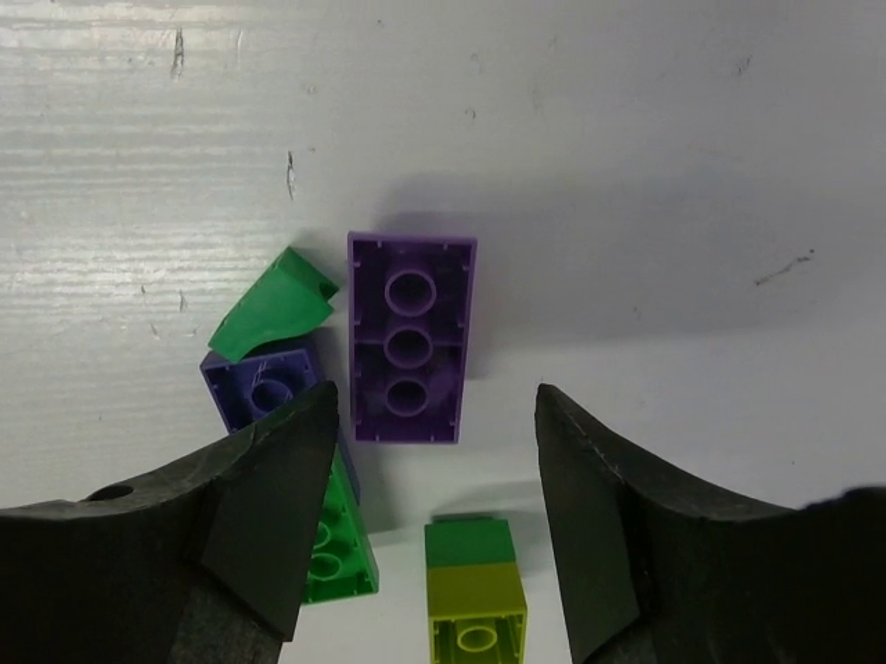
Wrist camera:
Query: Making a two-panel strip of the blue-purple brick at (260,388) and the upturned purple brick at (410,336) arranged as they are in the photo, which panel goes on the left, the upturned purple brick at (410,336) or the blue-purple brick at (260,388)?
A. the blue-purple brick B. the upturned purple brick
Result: A. the blue-purple brick
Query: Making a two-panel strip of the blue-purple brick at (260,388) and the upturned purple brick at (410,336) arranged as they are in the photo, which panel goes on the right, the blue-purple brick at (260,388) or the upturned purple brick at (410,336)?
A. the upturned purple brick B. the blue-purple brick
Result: A. the upturned purple brick
